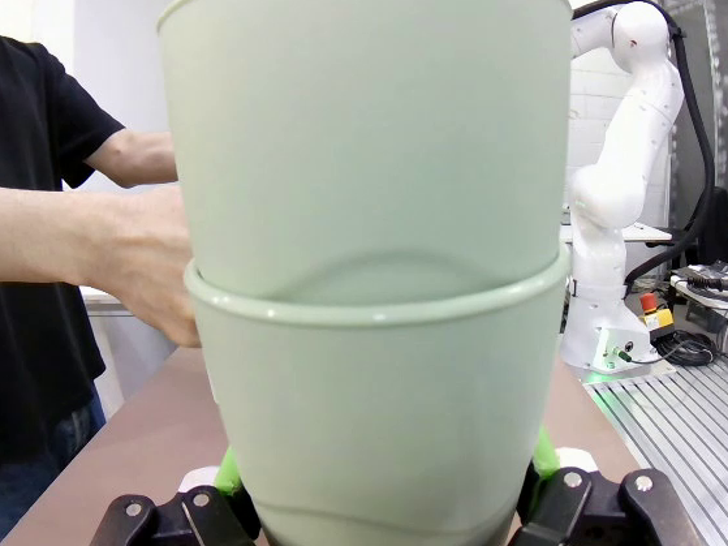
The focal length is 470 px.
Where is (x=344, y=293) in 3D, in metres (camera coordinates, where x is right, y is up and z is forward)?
(-0.003, -0.003, 0.065)

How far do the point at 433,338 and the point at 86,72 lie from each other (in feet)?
7.341

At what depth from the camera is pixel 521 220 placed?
69 mm

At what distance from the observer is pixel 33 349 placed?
52.2cm

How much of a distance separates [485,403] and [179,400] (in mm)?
580

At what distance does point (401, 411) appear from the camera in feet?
0.228

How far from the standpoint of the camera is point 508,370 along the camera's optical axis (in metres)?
0.074

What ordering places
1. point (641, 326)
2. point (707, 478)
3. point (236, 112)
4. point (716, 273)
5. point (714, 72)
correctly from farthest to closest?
point (714, 72) > point (716, 273) > point (641, 326) > point (707, 478) > point (236, 112)

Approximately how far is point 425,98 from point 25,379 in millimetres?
643

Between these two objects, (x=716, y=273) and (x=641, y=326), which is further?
(x=716, y=273)

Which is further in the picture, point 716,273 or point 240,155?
point 716,273

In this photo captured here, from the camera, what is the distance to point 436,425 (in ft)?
0.235

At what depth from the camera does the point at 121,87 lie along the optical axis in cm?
199.6

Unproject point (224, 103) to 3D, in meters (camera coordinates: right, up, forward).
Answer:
(-0.019, 0.023, 0.061)

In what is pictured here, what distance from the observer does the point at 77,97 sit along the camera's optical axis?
60.4 cm

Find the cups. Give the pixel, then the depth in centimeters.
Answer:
(370,282), 6.4 centimeters

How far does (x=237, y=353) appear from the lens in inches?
2.89

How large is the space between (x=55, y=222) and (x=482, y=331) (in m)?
0.294
